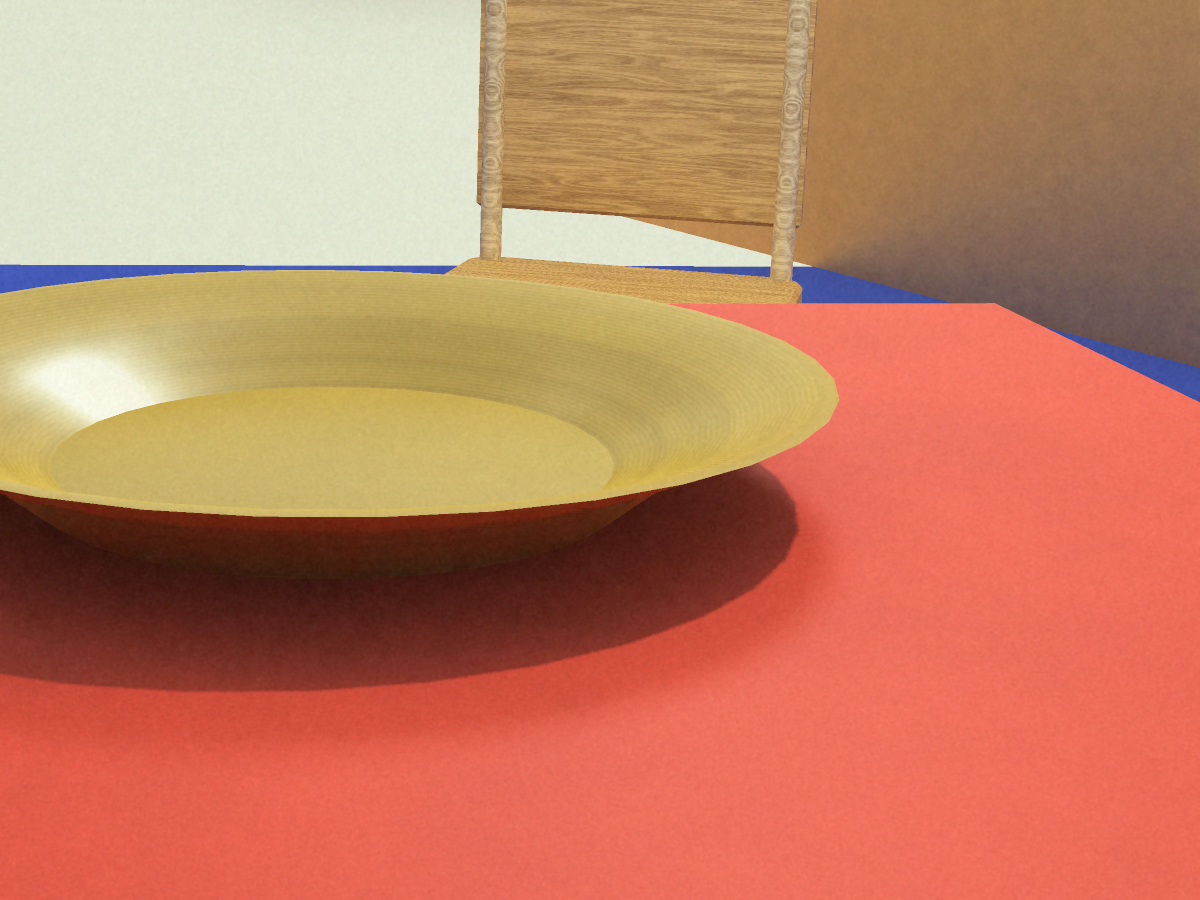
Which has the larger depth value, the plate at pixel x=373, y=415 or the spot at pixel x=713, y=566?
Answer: the plate at pixel x=373, y=415
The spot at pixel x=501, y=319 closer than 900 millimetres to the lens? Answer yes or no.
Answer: yes
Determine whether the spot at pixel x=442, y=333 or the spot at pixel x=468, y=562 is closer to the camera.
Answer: the spot at pixel x=468, y=562
